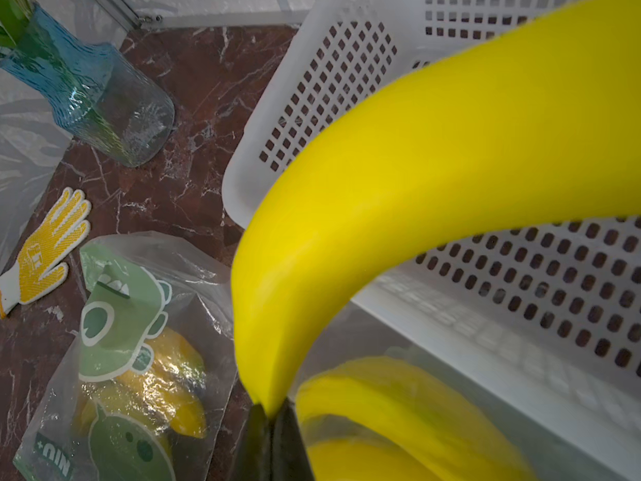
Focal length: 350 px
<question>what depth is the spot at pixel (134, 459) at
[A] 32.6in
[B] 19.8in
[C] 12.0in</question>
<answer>C</answer>
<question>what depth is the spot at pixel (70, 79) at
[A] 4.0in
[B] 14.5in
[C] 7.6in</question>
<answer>B</answer>
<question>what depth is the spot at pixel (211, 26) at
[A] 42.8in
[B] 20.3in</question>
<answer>B</answer>
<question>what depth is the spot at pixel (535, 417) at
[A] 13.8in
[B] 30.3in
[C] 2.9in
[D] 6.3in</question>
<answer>D</answer>
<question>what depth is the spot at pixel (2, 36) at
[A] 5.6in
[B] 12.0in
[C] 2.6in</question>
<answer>B</answer>
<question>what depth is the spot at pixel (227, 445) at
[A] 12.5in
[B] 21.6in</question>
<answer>A</answer>
